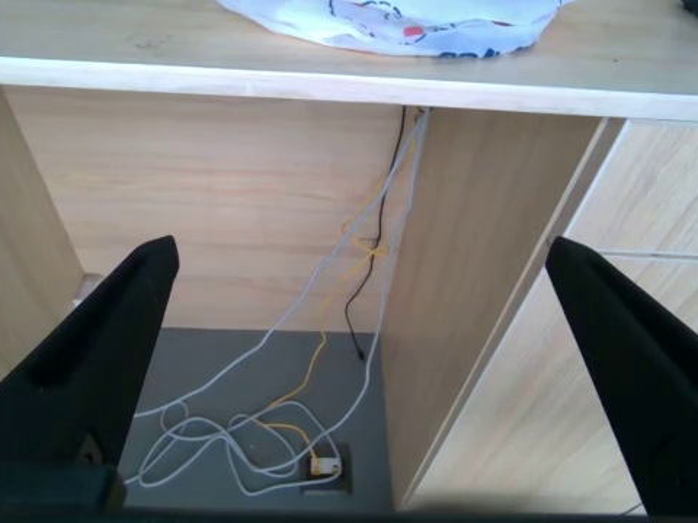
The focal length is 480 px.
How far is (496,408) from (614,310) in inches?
23.27

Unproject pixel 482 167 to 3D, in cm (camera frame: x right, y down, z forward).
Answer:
(16.3, -11.5, 60.9)

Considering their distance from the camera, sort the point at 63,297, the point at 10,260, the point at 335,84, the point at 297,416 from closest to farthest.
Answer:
the point at 335,84
the point at 10,260
the point at 63,297
the point at 297,416

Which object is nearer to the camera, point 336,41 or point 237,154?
point 336,41

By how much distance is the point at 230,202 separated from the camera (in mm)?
999

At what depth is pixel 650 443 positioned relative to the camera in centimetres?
9.1

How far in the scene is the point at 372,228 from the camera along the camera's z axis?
104.2 cm

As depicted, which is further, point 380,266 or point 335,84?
point 380,266

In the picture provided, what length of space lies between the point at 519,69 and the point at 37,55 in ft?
1.019

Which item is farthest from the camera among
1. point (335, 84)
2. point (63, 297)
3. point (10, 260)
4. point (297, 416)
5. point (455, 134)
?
point (297, 416)

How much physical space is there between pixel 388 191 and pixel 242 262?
15.07 inches

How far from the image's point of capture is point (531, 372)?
0.582 metres

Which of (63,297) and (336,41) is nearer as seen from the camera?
(336,41)

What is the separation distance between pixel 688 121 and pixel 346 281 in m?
0.864

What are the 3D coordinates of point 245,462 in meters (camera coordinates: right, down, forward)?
(-0.229, 0.445, 1.070)

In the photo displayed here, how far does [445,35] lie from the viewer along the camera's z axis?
1.091ft

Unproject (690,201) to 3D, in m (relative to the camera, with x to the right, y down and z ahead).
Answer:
(0.269, -0.048, 0.396)

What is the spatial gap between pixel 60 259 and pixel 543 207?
961 mm

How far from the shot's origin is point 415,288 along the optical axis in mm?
913

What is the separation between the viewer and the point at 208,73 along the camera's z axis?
11.79 inches

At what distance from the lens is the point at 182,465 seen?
3.471ft

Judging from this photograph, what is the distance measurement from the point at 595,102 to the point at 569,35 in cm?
10.4

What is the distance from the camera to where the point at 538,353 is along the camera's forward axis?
552mm
